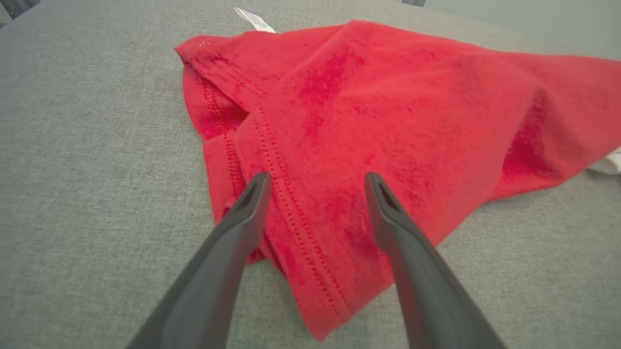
A straight line from the surface at (375, 112) to the surface at (528, 253) would be 12.3 centimeters long.
From the lens, the surface at (351, 155) is about 13.3 centimeters away.
The nearer to the camera, of the surface at (444, 221) and the surface at (539, 22), is the surface at (444, 221).
The scene depth at the surface at (285, 92) is 13.5 centimeters.
The camera is separated from the surface at (375, 112) by 14.4 centimeters.
The distance between the lens and the surface at (528, 253) is 13.5 centimeters.
Between the surface at (285, 92) and the surface at (351, 155), the distance is 5.2 centimeters.
